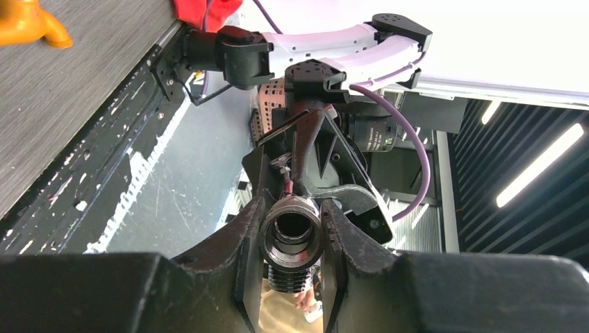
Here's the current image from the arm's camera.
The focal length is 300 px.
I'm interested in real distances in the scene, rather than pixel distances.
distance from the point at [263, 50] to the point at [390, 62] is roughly 188mm
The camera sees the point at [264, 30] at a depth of 784mm.
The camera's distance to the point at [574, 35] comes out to 649mm.
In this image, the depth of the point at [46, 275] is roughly 33mm.
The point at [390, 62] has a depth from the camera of 436mm.
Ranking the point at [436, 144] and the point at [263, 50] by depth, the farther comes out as the point at [436, 144].
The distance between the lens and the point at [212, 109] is 655mm.
